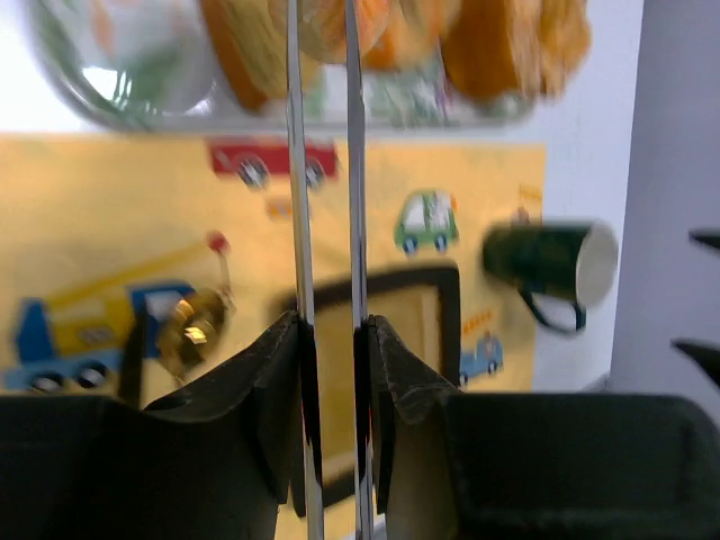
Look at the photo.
Going by depth from the camera, is the surface at [664, 32] the nearer one relative to the blurred breads @ [495, 45]? (Y/N)
N.
Going by depth from the camera, is the surface at [275, 24] the nearer one relative to the surface at [675, 17]? (Y/N)
Y.
Going by depth from the camera, is the surface at [335, 162] the nearer one relative to the surface at [228, 183]? (Y/N)
N.
Going by depth from the camera, is the surface at [107, 197] the nearer one relative to the surface at [470, 125]? (Y/N)
Y.
Estimate, in the real 3D scene, the distance from the blurred breads @ [495, 45] to the surface at [470, 125]. Report lengths in millimetres. Just the number.
94
How far is the surface at [664, 32] away from the surface at [275, 24] in millimetres? Just the number.
678
